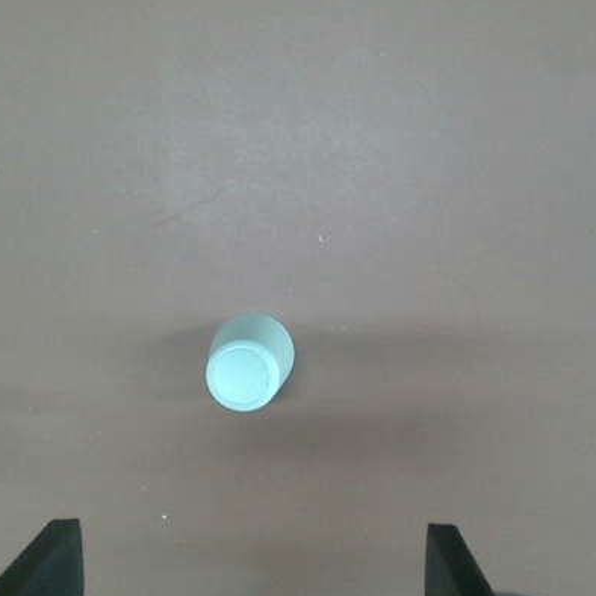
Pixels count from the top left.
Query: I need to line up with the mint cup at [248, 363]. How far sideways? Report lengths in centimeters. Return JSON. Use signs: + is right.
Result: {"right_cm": -2.4}
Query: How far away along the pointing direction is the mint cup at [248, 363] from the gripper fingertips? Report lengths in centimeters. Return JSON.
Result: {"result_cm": 28.3}
